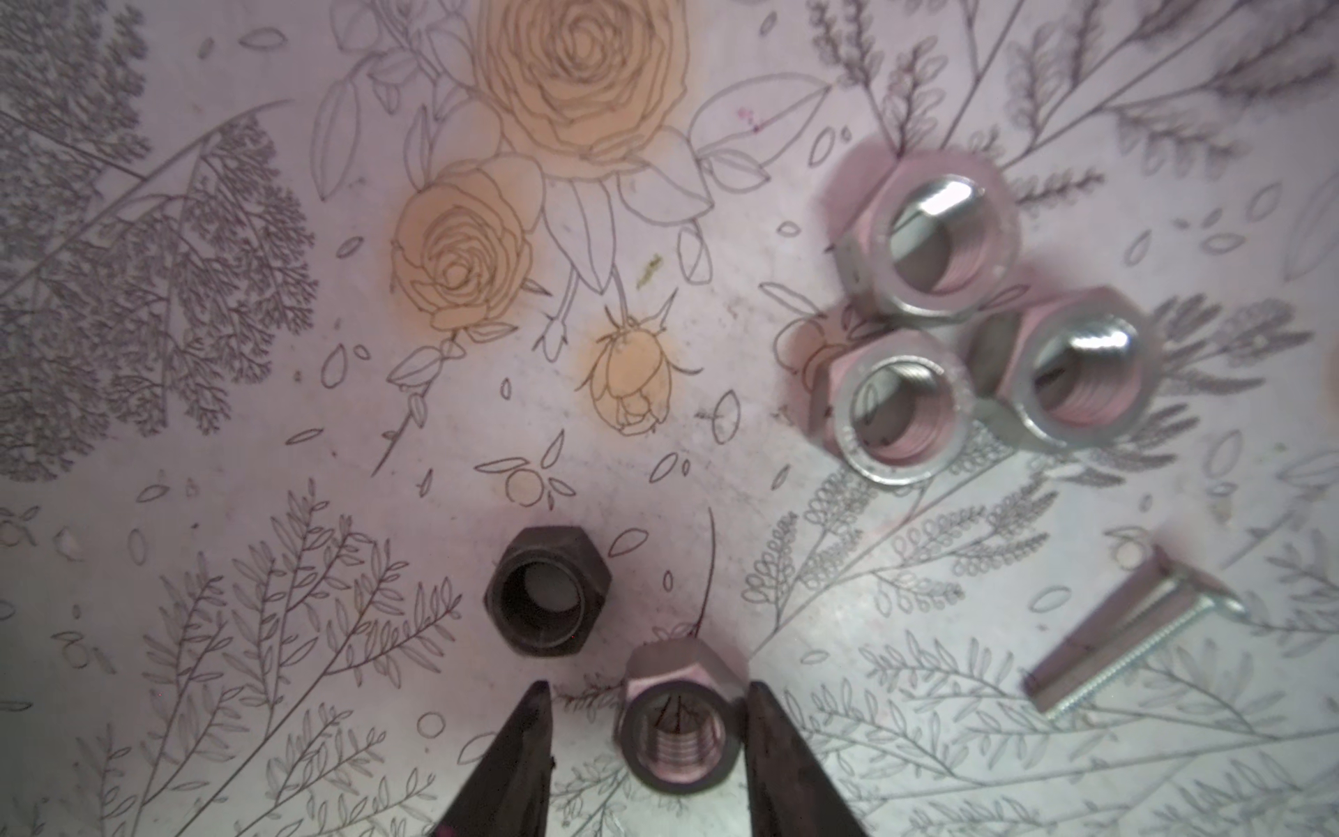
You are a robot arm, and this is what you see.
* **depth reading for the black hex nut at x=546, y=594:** 9.2 centimetres
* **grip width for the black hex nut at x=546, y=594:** 2.0 centimetres
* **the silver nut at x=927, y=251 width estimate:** 2.4 centimetres
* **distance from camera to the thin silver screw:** 8.5 centimetres
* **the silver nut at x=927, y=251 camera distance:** 8.2 centimetres
